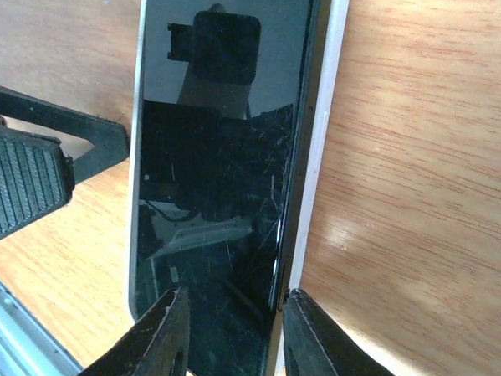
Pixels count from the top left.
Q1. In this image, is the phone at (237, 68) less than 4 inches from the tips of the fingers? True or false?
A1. true

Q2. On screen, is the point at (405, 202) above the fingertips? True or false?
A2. true

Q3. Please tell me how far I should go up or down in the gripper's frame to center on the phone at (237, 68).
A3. up: 2.4 inches

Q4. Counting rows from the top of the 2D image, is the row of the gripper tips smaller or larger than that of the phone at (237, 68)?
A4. larger

